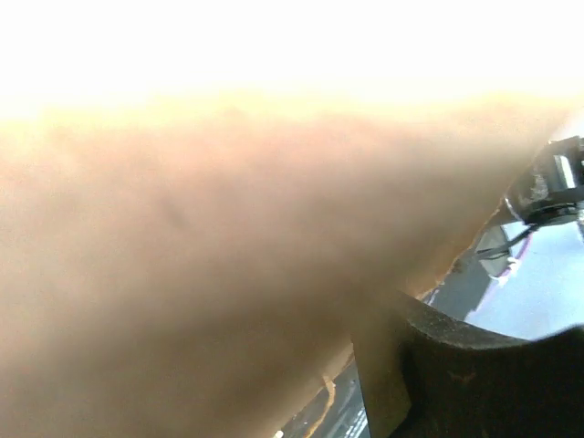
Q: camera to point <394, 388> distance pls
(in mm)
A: 81 mm
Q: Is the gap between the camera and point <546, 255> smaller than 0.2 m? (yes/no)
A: No
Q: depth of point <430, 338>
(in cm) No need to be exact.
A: 7 cm
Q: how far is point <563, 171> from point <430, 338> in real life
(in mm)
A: 402 mm
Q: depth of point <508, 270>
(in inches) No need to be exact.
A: 20 in
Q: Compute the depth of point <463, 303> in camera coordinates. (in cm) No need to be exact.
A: 43 cm
